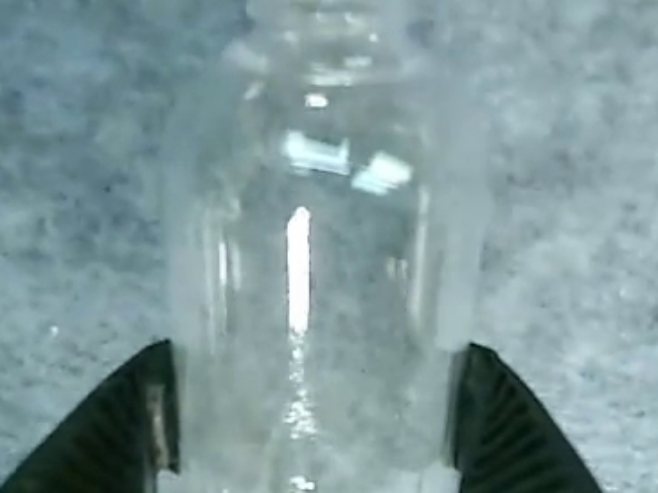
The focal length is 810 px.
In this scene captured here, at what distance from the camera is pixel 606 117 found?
11.6cm

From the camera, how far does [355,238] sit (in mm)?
119

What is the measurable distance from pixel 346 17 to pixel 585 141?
4.0cm

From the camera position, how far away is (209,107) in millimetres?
115

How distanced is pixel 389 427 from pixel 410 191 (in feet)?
0.13

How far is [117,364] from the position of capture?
0.14m

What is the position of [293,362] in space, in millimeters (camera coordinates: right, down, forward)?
(-6, 18, 128)

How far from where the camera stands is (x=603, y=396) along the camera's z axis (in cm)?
14.0

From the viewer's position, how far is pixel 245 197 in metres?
0.12

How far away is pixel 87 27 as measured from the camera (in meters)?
0.12

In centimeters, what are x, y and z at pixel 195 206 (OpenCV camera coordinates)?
(-2.0, -0.6, 12.1)

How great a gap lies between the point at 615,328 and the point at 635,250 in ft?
0.05

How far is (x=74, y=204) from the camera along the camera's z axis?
12.9cm

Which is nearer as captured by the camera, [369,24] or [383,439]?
[369,24]

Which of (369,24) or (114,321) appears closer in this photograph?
(369,24)

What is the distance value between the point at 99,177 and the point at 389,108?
0.155 feet

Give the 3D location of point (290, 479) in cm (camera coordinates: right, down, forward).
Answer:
(-0.6, 3.9, 13.8)

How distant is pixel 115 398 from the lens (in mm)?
109

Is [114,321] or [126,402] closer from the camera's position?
[126,402]

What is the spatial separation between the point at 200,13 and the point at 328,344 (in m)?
0.05
